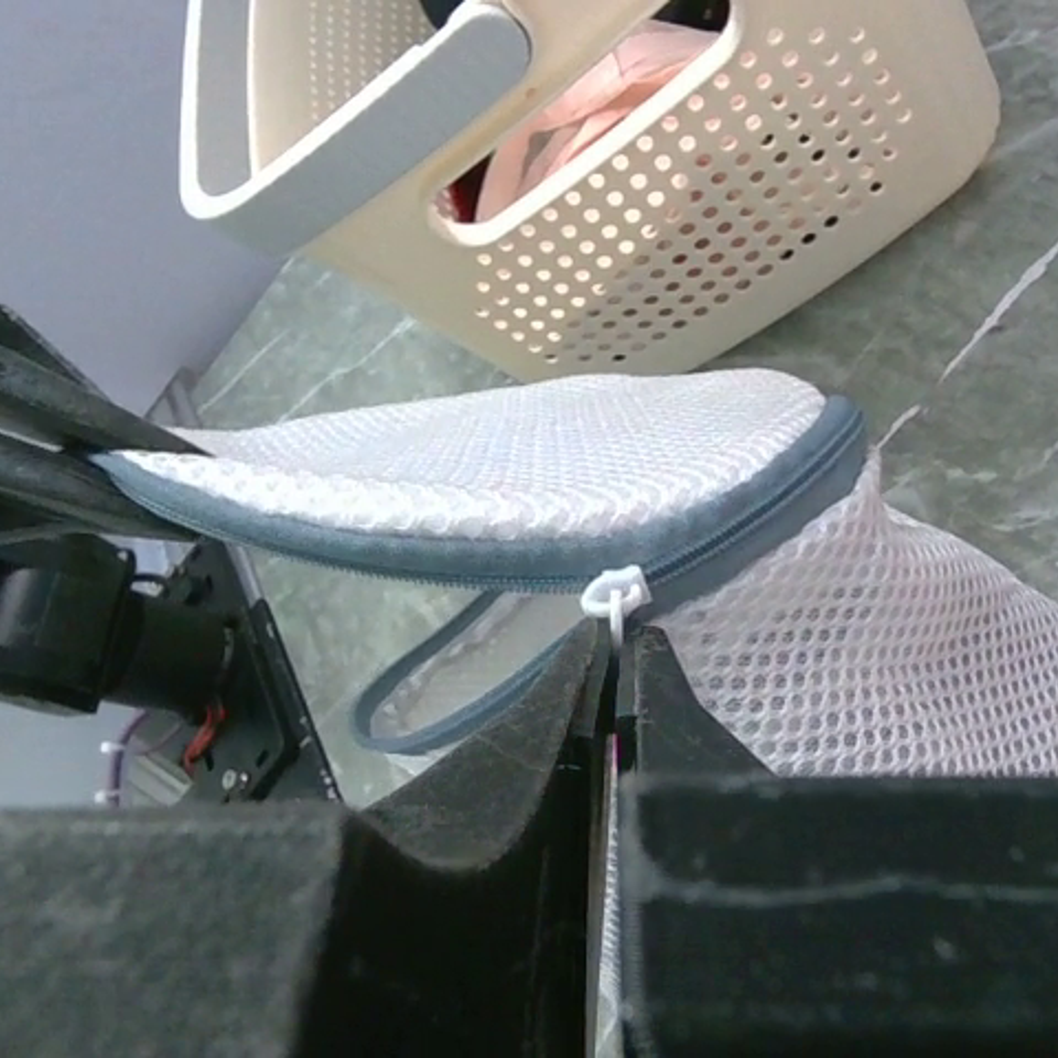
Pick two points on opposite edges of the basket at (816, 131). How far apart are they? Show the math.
Physical size ≈ 28.1 cm
Edge pixels: (184, 190), (955, 190)
Size in pixels = 955 − 184 = 771 px
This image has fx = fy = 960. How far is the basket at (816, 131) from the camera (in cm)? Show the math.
Depth = focal length × physical size ÷ size in pixels = 960 × 28.1 ÷ 771 = 35.0 cm
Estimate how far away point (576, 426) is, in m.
0.192
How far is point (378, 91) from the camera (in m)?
0.268
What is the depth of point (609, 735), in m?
0.107
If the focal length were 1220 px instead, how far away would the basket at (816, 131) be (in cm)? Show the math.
Depth = focal length × physical size ÷ size in pixels = 1220 × 28.1 ÷ 771 = 44.5 cm
